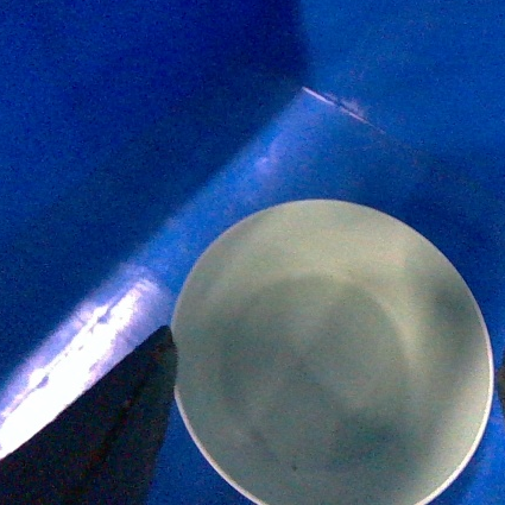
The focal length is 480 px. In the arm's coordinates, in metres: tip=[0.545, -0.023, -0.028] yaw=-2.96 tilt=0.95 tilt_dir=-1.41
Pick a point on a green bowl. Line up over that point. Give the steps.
Green bowl: pixel (332, 351)
Where the gripper would land: (302, 395)
Error right in the image ~ 0.014 m
Error up in the image ~ 0.021 m
Image right, in the arm's axes = (cos(yaw), sin(yaw)) = (cos(-2.96), sin(-2.96)) = (-0.984, -0.181)
Image up, in the arm's axes = (-sin(yaw), cos(yaw)) = (0.181, -0.984)
Move = error right * image right + error up * image up = 0.014 * (-0.984, -0.181) + 0.021 * (0.181, -0.984) = (-0.010, -0.023) m
Goal = tip + move = (0.545, -0.023) + (-0.010, -0.023) = (0.535, -0.046) m
Distance to move = sqrt((-0.010)**2 + (-0.023)**2) = 0.025 m
Lined up to begin with (within 0.02 m)? 0.025 >= 0.02, so no
